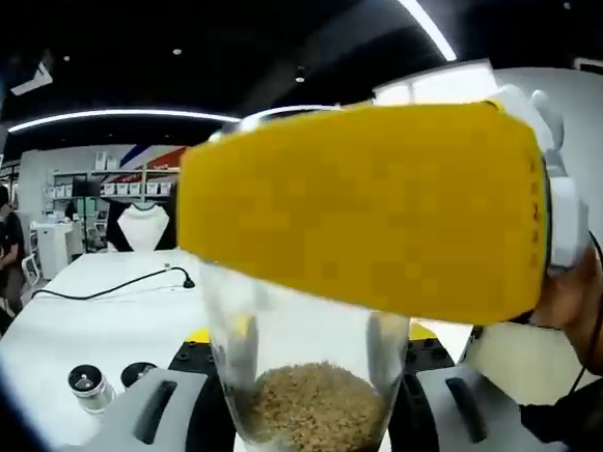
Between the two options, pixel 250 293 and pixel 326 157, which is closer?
pixel 326 157

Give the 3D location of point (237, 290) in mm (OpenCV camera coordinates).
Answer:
(-18, 18, 57)

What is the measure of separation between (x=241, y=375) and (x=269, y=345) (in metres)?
0.02

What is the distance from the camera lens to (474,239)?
2.6 centimetres

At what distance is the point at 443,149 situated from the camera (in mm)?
27

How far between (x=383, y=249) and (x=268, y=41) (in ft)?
8.97

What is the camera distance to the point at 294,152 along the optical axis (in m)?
0.04

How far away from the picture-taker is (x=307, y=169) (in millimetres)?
36

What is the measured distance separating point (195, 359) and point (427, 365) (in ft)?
0.30

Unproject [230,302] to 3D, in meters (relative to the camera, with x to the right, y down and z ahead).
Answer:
(-0.021, 0.022, 0.058)

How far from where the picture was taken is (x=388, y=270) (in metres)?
0.03

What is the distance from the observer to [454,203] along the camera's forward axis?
0.089ft

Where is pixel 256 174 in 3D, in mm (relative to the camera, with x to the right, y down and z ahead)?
(-8, -10, 40)

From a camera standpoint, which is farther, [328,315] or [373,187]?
[328,315]

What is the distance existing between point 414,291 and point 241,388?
0.07 m

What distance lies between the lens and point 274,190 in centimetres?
3.9

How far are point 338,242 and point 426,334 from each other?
8.3 centimetres

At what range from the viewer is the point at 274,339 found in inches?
2.28

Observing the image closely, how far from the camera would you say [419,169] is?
2.9 centimetres
